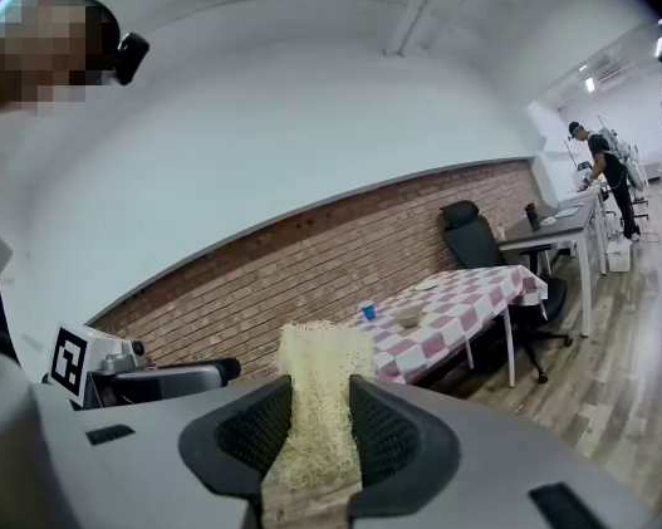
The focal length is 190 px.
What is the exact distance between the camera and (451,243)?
119.0 centimetres

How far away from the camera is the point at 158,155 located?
849 mm

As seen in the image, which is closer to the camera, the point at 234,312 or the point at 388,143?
the point at 234,312

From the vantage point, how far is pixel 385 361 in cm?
52.7

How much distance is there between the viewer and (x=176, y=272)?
0.974 meters

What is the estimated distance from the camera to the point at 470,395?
3.052ft

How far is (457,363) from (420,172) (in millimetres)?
1483

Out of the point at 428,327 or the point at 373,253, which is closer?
the point at 428,327

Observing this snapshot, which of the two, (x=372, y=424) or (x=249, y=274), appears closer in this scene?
(x=372, y=424)

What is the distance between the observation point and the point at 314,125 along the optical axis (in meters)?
1.086

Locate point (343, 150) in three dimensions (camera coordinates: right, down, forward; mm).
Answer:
(83, -710, 1105)

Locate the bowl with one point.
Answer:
[408,318]

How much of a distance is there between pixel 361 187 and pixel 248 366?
50.19 inches

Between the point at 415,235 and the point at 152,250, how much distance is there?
65.48 inches

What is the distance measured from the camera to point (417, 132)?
126.1 cm

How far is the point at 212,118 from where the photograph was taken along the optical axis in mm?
941

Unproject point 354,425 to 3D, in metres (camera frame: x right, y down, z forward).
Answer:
(0.015, 0.090, 0.086)

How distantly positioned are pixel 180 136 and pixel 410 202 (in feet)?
5.260
